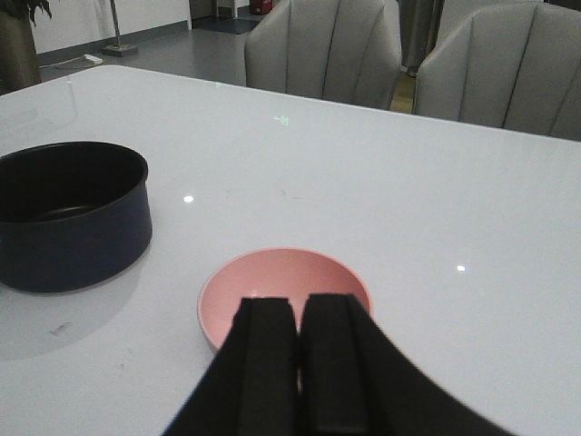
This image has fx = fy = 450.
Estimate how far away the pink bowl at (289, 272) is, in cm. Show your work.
Physical size ~ 13.3 cm
Edge pixels: (198, 310), (352, 272)
Size in the image = sqrt((352 - 198)**2 + (310 - 272)**2) = 159 px
Depth = focal length * physical size / size in the image = 450 * 13.3 / 159 = 37.6 cm
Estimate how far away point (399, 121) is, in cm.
84.2
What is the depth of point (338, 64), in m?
1.362
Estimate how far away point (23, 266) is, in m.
0.402
